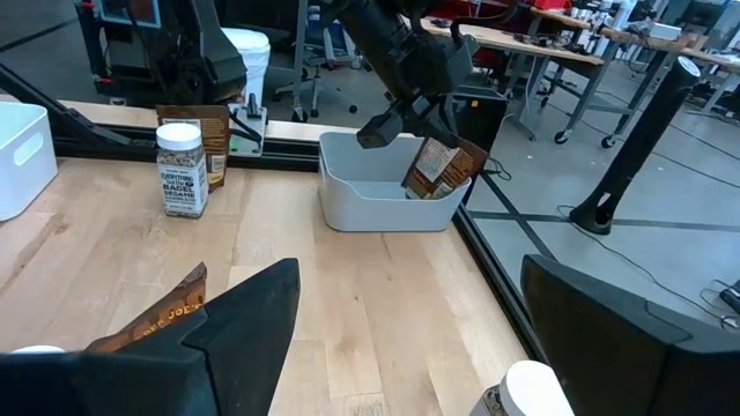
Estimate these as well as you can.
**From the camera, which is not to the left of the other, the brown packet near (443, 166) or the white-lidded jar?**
the brown packet

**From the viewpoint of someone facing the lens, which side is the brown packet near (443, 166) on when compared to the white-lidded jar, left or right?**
left

